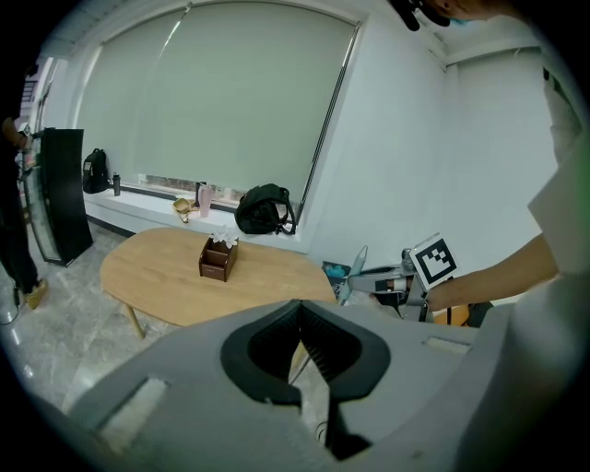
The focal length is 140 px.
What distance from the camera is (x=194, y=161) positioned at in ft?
2.987

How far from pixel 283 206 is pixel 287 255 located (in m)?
0.587

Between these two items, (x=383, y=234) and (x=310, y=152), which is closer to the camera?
(x=310, y=152)

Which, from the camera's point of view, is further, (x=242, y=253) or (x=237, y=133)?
(x=237, y=133)

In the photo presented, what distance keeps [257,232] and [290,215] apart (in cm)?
27.4

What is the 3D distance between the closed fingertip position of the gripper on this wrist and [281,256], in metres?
0.609

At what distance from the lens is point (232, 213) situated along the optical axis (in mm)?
1186

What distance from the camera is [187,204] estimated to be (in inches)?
37.68

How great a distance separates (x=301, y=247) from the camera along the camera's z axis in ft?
3.588

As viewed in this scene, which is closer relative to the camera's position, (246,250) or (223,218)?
(246,250)

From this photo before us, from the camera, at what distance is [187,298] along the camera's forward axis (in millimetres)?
346

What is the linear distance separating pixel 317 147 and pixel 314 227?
2.087ft

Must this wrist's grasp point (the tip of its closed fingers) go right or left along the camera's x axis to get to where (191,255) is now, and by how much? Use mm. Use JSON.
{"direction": "left", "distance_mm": 456}

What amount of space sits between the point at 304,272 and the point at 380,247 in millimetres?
923

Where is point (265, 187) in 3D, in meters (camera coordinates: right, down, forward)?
(-0.226, -0.328, 0.959)

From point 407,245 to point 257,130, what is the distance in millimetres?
1738

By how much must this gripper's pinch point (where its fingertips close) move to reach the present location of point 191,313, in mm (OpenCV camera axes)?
(-309, 177, 201)

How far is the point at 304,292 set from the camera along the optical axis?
524 mm

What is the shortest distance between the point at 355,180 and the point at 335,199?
0.666 ft

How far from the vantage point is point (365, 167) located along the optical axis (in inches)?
34.71

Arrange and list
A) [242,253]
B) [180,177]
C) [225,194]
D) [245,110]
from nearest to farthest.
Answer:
[242,253] < [245,110] < [180,177] < [225,194]

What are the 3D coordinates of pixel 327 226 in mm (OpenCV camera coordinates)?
(235, -54, 1039)

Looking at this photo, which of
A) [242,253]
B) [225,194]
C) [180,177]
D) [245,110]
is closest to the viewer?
[242,253]

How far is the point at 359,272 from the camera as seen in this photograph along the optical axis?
0.870ft

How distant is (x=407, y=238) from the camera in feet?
3.886

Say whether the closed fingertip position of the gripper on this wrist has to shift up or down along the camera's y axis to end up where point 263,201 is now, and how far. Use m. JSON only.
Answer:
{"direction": "up", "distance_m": 0.257}

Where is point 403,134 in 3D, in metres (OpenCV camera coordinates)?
(0.825, -0.770, 0.787)
